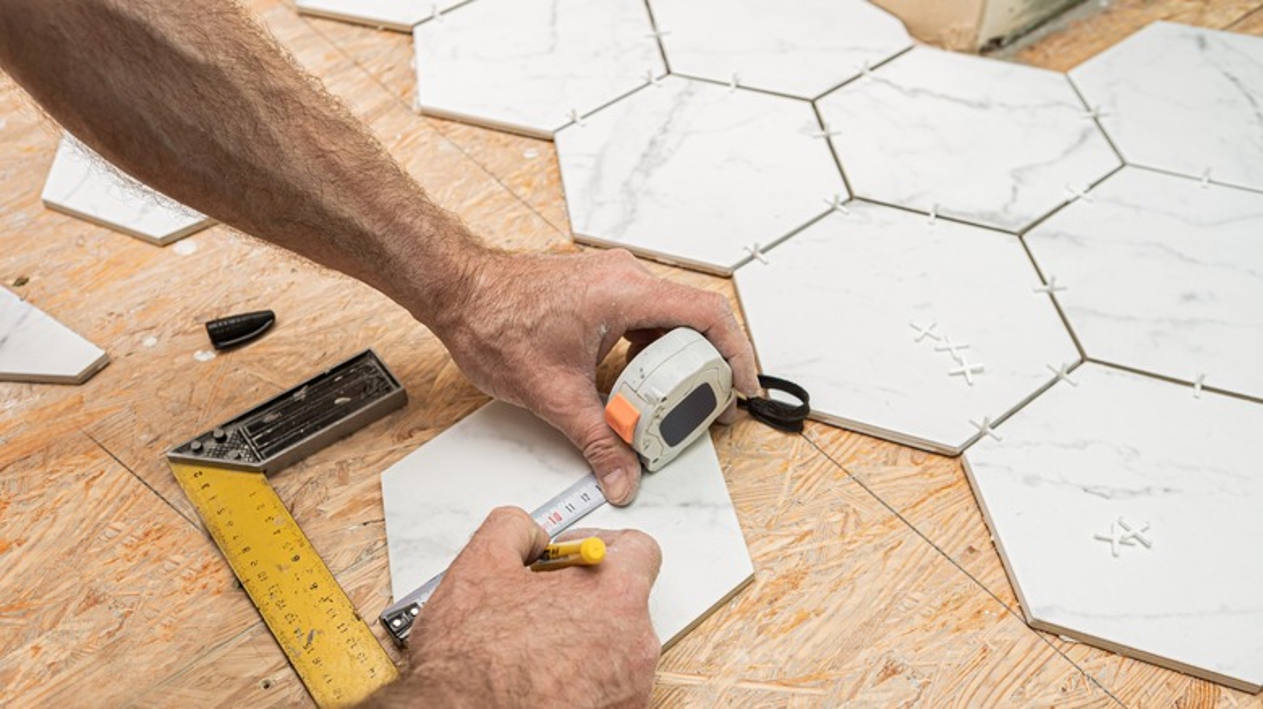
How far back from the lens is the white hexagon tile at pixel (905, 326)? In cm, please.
75.0
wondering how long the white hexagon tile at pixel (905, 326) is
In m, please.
0.190
